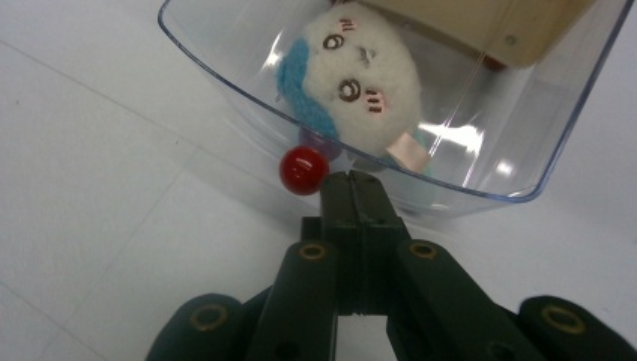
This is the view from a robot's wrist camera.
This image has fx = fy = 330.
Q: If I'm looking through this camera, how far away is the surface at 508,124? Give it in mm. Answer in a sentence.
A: From where the picture was taken, the surface at 508,124 is about 158 mm away.
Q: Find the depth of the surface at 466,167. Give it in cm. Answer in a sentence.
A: The range from the camera to the surface at 466,167 is 15.0 cm.
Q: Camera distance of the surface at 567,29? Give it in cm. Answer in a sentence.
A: Along the camera's viewing axis, the surface at 567,29 is 13.5 cm out.
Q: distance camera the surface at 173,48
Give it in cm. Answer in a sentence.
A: Measured from the camera, the surface at 173,48 is 17.8 cm away.
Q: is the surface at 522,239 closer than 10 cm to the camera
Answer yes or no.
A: No.
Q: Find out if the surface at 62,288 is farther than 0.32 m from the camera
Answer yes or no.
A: No.
